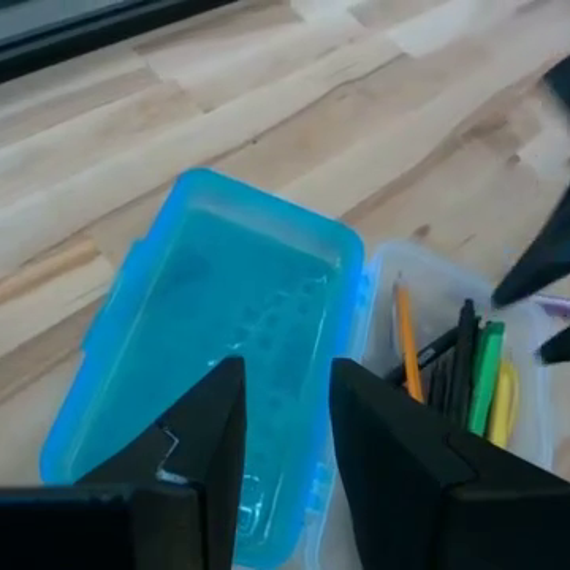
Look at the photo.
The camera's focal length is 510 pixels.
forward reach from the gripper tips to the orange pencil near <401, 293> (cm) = 23
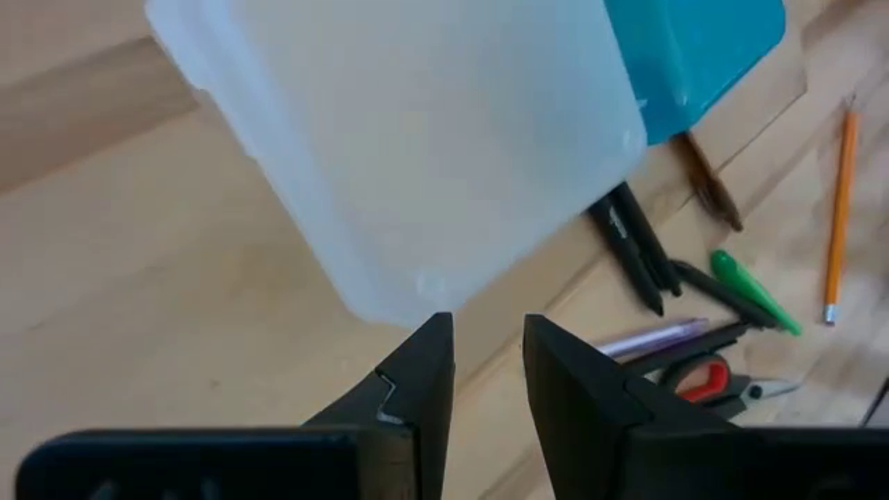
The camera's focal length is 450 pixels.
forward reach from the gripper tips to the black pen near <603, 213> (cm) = 13
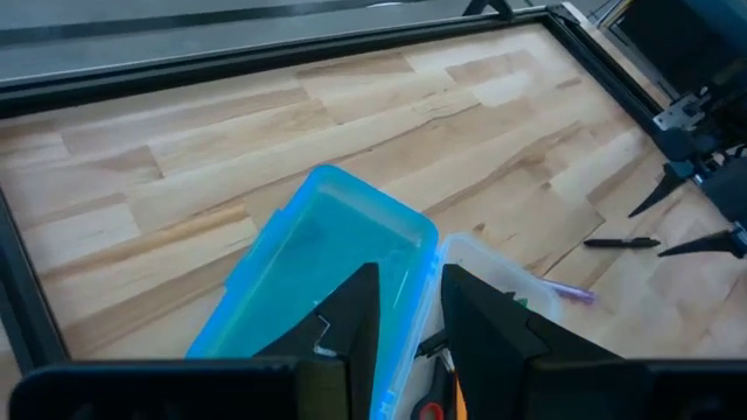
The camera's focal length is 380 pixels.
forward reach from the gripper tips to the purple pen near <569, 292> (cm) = 25
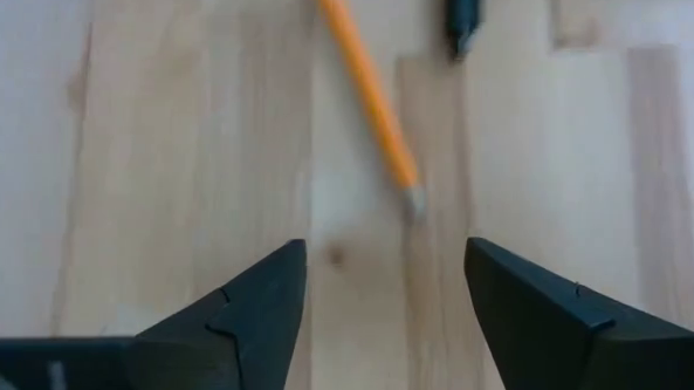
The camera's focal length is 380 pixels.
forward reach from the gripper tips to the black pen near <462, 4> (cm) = 5
